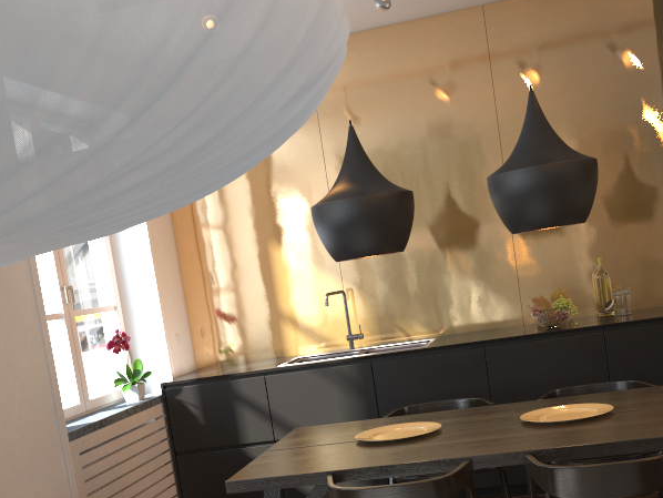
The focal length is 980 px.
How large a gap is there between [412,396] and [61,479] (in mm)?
1994

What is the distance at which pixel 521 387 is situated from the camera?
209 inches

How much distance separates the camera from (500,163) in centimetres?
602

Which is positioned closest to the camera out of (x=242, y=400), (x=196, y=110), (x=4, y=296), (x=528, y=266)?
(x=196, y=110)

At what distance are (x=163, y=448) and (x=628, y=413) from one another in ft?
9.59

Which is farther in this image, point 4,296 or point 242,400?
point 242,400

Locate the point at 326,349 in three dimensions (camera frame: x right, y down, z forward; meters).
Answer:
(-0.03, 0.64, 6.24)

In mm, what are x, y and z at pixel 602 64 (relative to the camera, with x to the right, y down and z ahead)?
(1558, -1043, 5909)

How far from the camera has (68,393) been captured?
24722mm

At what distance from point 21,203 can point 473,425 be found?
127 inches

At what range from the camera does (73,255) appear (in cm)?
5347

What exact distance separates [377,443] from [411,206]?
36.9 inches

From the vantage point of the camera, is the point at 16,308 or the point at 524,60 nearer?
the point at 16,308

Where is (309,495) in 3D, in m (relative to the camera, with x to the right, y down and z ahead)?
(-0.08, 0.90, 3.51)

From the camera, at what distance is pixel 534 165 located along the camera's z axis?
3.64 m

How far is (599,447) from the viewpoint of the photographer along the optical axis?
323 centimetres

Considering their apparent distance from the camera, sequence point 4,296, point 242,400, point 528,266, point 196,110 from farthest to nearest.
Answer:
point 528,266 > point 242,400 > point 4,296 > point 196,110

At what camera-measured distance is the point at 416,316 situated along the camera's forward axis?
613cm

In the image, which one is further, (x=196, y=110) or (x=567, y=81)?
(x=567, y=81)

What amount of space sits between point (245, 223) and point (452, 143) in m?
1.39

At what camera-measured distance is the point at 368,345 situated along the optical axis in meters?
6.19

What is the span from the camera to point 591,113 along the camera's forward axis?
19.4ft

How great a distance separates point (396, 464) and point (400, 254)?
2.88m
